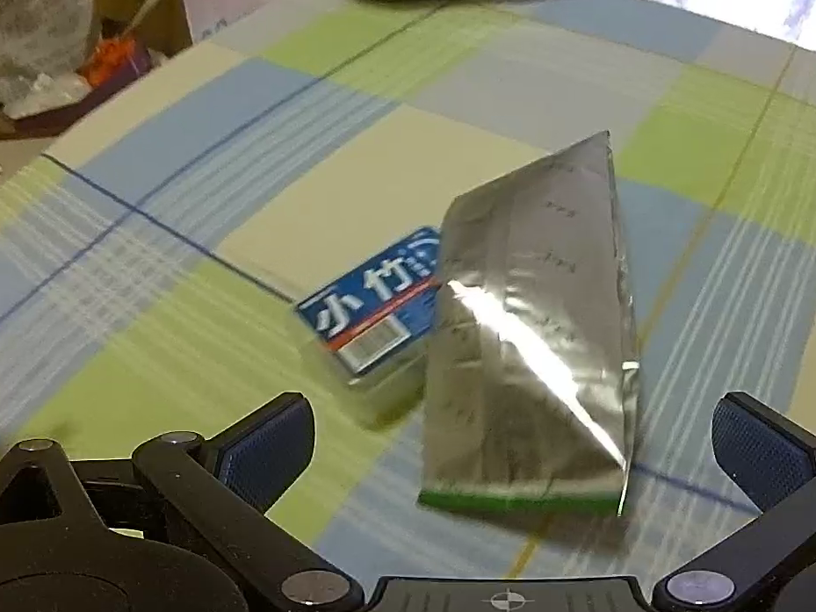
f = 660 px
Of the two sideways gaps around the silver foil pouch, is the gap to the left border the smaller one?
no
Which half of the photo should I crop off to keep the silver foil pouch, left or right?
left
